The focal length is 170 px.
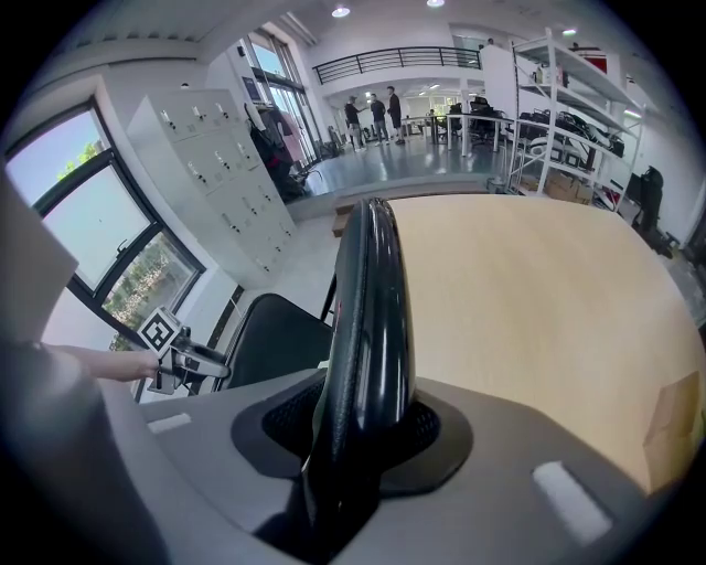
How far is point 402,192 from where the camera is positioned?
5.548ft

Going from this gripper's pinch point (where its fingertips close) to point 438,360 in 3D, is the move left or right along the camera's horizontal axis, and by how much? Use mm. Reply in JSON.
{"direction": "right", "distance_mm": 102}

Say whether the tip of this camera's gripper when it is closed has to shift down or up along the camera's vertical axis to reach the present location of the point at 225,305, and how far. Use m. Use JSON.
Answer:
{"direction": "down", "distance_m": 0.116}

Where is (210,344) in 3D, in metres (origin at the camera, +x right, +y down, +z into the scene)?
(-1.251, 0.502, 1.165)

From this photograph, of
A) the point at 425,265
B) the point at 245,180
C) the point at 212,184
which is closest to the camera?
the point at 425,265

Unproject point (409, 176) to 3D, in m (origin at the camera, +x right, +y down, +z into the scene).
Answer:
(0.710, -1.383, 1.780)

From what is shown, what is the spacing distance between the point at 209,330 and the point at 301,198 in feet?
6.56

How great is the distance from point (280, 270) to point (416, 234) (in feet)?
5.24

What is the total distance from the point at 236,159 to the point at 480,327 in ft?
6.01

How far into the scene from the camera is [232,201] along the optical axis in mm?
1061

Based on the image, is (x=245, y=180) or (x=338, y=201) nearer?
(x=245, y=180)

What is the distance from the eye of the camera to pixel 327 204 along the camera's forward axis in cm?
210.2

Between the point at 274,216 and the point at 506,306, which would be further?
the point at 274,216

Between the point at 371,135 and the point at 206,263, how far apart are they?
454.7 centimetres

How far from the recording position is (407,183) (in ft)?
5.83

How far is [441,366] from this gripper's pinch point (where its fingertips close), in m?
0.12

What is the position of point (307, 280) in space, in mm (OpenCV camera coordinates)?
(-399, -61, 1446)

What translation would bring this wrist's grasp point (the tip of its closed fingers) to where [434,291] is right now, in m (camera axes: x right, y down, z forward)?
(0.120, -0.047, 0.111)

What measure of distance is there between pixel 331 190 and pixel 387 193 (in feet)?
2.56

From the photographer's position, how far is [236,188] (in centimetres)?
109.0

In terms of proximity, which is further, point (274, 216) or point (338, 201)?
point (338, 201)

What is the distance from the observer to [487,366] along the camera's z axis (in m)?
0.14

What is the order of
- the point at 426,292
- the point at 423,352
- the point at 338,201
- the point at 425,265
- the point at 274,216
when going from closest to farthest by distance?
the point at 423,352
the point at 426,292
the point at 425,265
the point at 274,216
the point at 338,201

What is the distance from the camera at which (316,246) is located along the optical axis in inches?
69.48

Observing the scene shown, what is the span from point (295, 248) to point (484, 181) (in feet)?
7.95

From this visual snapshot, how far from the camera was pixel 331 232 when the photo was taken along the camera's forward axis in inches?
73.90

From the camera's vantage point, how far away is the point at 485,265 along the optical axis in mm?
220
